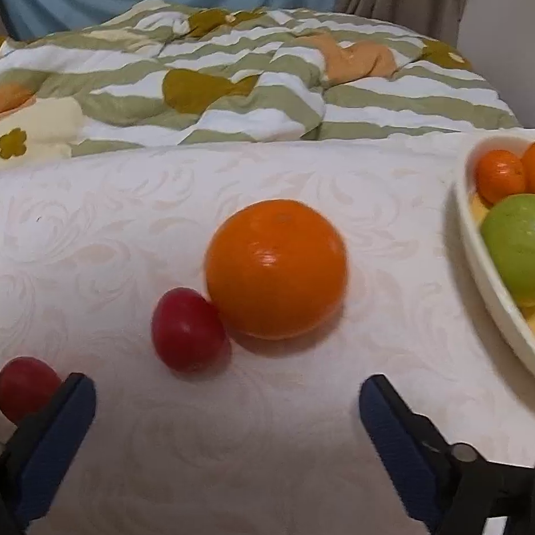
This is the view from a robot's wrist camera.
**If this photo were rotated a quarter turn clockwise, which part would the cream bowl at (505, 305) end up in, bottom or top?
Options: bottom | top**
bottom

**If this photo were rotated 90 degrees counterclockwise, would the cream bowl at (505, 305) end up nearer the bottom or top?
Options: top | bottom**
top

